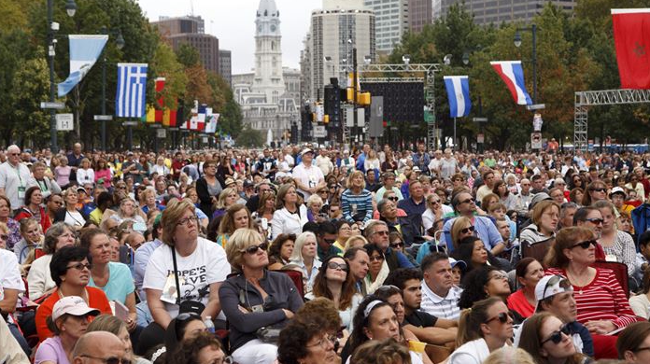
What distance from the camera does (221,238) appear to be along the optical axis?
11733 mm

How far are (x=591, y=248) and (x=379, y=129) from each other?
1258 inches

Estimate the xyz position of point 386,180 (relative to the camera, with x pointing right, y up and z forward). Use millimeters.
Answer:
(1033, 24, 18487)

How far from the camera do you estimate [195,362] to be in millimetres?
5738

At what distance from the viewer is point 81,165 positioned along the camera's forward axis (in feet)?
79.1

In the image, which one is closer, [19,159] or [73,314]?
[73,314]

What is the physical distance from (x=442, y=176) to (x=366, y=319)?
21.2 metres

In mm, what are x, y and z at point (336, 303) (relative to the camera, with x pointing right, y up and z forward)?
(94, -978, 8774)

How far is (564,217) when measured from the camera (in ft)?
41.9

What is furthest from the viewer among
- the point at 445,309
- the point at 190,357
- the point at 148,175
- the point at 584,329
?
the point at 148,175

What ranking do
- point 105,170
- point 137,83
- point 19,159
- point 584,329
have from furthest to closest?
point 137,83 → point 105,170 → point 19,159 → point 584,329

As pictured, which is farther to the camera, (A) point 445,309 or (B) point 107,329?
(A) point 445,309

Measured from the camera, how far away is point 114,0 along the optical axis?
2761 inches

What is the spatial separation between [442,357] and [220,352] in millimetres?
2887

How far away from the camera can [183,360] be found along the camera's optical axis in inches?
228

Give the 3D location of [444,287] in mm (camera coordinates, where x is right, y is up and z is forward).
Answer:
(982, -866, 9030)

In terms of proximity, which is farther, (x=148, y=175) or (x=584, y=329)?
(x=148, y=175)

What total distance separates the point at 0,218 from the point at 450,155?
17.9m

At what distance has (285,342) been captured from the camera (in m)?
6.24

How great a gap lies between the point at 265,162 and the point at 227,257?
30.4m

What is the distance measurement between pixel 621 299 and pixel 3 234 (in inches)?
197

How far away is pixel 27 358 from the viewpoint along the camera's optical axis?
21.7 ft

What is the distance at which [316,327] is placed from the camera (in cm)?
628
